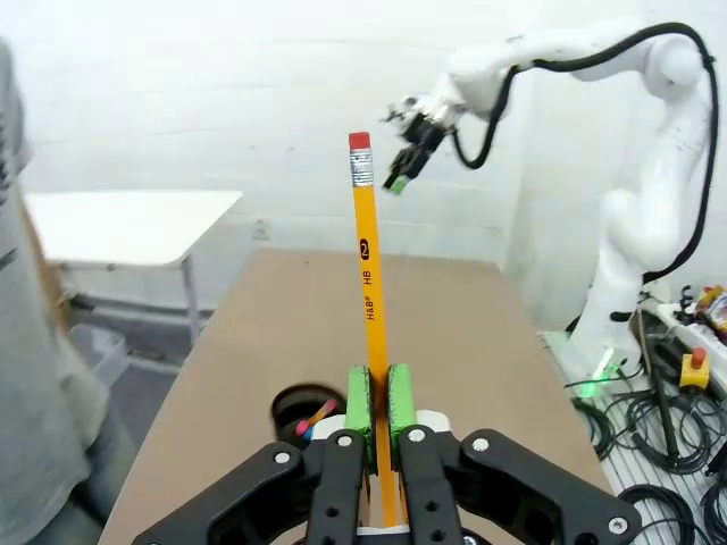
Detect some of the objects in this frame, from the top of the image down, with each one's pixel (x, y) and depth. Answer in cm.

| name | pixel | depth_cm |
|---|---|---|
| white table | [127, 228] | 103.7 |
| clear plastic bin | [105, 350] | 172.6 |

